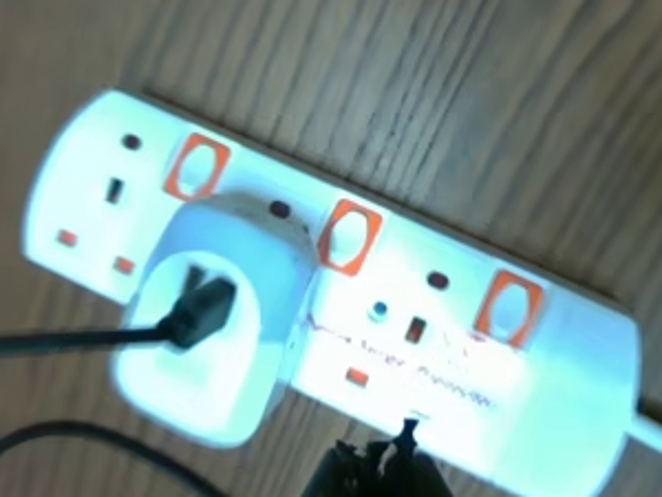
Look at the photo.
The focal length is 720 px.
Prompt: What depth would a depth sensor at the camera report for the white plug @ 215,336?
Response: It's about 202 mm away.

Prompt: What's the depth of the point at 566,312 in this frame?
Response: 212 mm from the camera.

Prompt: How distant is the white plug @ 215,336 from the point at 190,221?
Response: I get 32 mm.

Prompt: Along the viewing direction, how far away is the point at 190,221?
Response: Roughly 204 mm from the viewpoint.

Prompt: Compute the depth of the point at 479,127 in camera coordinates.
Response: I'd estimate 231 mm.

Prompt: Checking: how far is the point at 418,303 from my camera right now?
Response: About 220 mm from the camera.

